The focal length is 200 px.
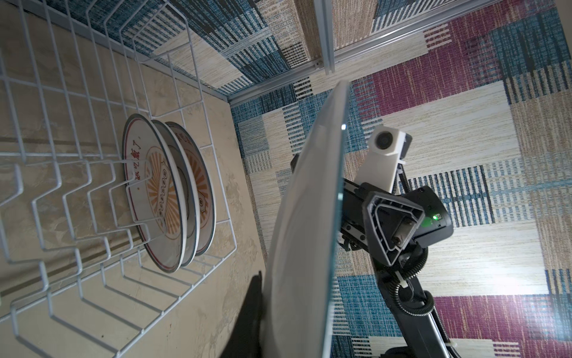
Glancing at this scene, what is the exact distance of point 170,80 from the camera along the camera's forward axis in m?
0.487

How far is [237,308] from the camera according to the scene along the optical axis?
1.791 feet

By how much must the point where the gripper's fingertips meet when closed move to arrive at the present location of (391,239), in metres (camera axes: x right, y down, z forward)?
(0.119, 0.012, 0.106)

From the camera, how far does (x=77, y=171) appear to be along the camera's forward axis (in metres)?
0.280

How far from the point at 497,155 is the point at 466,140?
85 mm

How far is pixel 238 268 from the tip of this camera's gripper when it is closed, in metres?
0.553

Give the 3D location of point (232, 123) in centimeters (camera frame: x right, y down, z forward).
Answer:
(-15.7, -17.1, 74.1)

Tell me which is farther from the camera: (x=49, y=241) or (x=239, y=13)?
(x=239, y=13)

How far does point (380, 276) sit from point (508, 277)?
59.9 centimetres

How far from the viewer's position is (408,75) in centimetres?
61.6

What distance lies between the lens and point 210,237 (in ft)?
0.901

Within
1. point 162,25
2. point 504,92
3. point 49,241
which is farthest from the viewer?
point 504,92

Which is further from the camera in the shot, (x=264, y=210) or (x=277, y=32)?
(x=264, y=210)

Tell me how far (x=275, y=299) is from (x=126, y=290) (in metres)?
0.355

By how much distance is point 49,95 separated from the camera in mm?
267

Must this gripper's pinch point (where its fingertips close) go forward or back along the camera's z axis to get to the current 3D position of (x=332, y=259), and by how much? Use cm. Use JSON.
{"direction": "back", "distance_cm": 3.4}

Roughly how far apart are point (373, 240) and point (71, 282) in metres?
0.363

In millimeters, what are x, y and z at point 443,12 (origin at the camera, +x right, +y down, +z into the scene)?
(480, -424, 565)

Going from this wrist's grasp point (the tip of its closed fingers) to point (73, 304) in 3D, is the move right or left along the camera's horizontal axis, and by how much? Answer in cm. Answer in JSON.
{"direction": "left", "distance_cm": 25.0}

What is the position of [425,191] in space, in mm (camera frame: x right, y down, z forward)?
(210, 24, 277)

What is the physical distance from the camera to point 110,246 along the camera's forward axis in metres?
0.299

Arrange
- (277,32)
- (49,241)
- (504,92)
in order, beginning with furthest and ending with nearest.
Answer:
(504,92) → (277,32) → (49,241)

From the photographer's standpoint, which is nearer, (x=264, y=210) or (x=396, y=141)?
(x=396, y=141)

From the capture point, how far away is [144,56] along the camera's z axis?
437 millimetres

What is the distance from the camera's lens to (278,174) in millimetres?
776

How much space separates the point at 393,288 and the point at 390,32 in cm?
66.2

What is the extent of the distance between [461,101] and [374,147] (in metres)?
0.546
